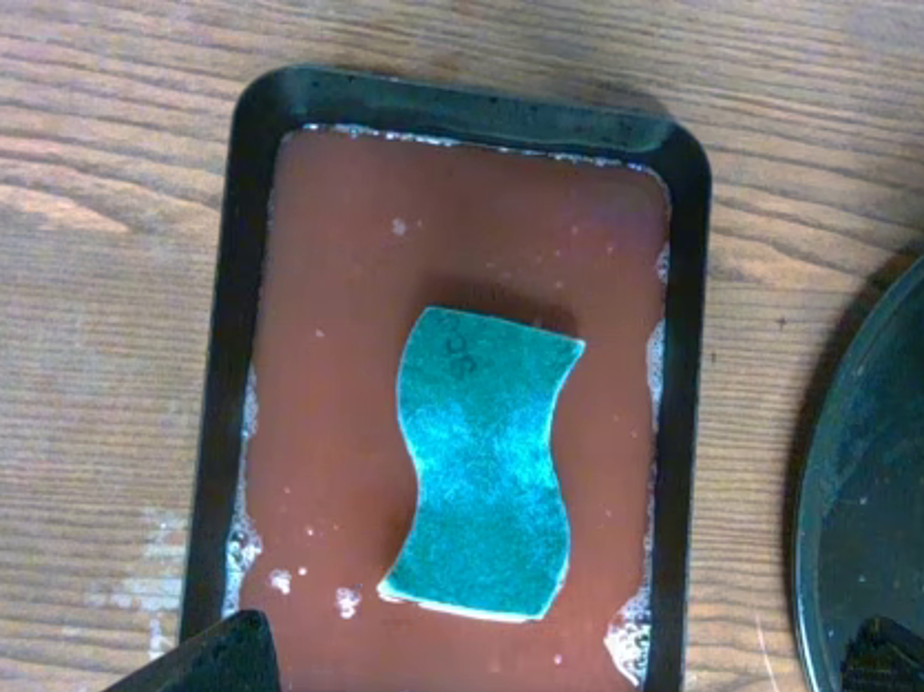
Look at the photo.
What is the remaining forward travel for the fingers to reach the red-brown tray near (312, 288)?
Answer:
217 mm
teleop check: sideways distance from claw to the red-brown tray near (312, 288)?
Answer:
104 mm to the left
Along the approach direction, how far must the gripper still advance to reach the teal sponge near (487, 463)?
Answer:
177 mm
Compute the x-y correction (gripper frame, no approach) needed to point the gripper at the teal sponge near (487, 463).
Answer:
30 mm to the left, then 78 mm down
